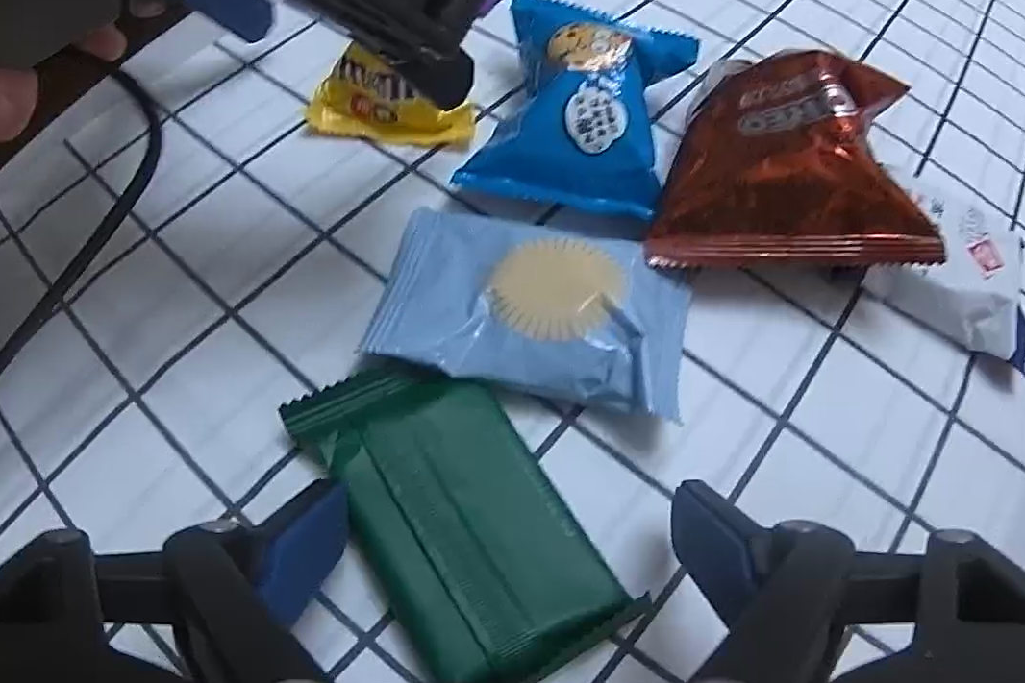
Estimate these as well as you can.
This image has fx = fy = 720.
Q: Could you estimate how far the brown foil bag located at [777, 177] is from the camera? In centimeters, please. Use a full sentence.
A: Looking through the camera, the brown foil bag located at [777, 177] is about 19 centimeters away.
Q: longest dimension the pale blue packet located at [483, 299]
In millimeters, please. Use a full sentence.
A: Tip to tip, the pale blue packet located at [483, 299] measures about 84 millimeters.
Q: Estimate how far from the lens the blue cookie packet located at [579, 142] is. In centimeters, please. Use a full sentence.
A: From where the picture was taken, the blue cookie packet located at [579, 142] is about 21 centimeters away.
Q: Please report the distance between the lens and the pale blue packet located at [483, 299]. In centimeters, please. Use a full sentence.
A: The distance between the lens and the pale blue packet located at [483, 299] is 19 centimeters.
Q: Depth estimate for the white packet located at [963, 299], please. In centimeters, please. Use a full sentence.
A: The distance from the camera to the white packet located at [963, 299] is 20 centimeters.
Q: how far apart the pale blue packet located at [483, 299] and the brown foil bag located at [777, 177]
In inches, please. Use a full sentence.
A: Going straight from the pale blue packet located at [483, 299] to the brown foil bag located at [777, 177] covers 4 inches.
